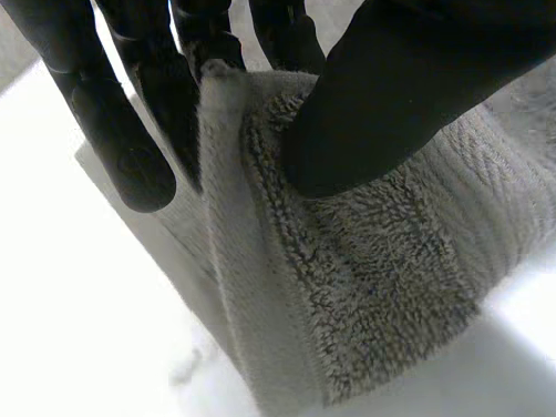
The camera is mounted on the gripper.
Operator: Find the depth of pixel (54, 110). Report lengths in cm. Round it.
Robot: 46 centimetres.
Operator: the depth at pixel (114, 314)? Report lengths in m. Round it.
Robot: 0.27 metres.
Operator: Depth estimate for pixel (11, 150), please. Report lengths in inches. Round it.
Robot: 18 inches.
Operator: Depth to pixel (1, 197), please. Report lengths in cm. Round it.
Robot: 40 centimetres.
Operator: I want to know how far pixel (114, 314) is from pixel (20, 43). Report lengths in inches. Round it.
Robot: 19 inches.
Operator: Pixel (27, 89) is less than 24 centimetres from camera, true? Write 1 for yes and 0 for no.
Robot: 0
